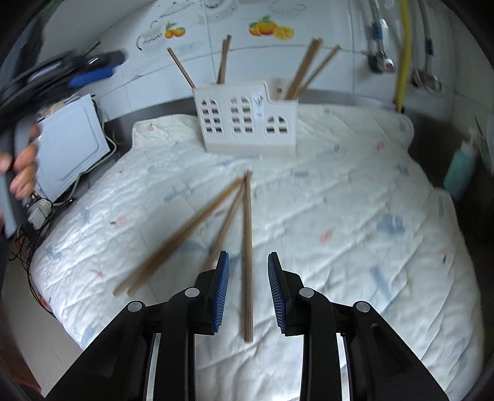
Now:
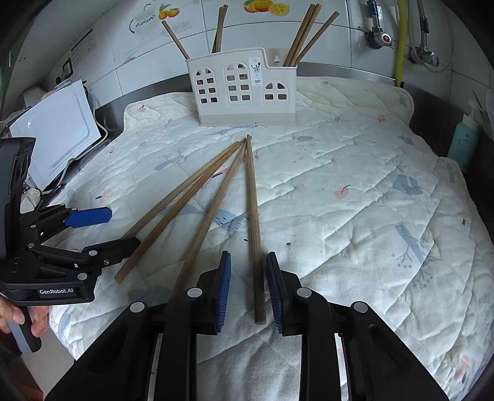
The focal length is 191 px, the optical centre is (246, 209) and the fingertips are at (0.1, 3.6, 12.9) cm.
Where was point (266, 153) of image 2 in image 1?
[264, 192]
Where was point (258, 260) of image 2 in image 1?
[249, 294]
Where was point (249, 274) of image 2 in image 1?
[241, 306]
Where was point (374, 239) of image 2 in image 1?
[346, 282]
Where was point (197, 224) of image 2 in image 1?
[203, 262]
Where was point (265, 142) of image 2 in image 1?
[265, 178]
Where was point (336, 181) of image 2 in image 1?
[323, 224]
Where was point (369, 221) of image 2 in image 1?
[346, 264]
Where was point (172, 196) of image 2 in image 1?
[181, 231]
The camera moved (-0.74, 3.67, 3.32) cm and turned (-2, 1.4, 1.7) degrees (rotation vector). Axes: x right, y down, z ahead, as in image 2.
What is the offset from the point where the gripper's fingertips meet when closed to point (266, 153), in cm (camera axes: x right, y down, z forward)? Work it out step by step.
In image 1: (264, 192)
Lens distortion: small
Corrected for the turn = (264, 192) rotated by (2, -1.4, -1.7) degrees = (259, 185)
Shift in y = 185 − 153 = 32 px
Pixels from centre = 185 − 209 = -24 px
Depth = (focal length × move down − pixels from centre × move ahead) ÷ shift = (191 × 3.67 − (-24) × 3.32) ÷ 32 = (700.97 − (-79.68)) ÷ 32 = 780.65 ÷ 32 = 24.4 cm
Right of the camera ≈ 2.7 cm
Down from the camera ≈ -7.5 cm
From the fingertips = (right, down, depth) − fingertips = (2.7, -7.5, 24.4) − (0.1, 3.6, 12.9) = (2.6, -11.1, 11.5) cm
Between the fingers? no
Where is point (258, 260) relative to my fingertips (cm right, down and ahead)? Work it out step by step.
In image 1: (249, 294)
Lens distortion: too large to triangulate
Depth ≈ 12.9 cm
Right of the camera = (x − centre x) × depth ÷ focal length = (258 − 246) × 12.9 ÷ 191 = 0.8 cm
Down from the camera = (y − centre y) × depth ÷ focal length = (260 − 209) × 12.9 ÷ 191 = 3.4 cm
From the fingertips = (right, down, depth) − fingertips = (0.8, 3.4, 12.9) − (0.1, 3.6, 12.9) = (0.7, -0.2, 0.0) cm
Between the fingers? yes
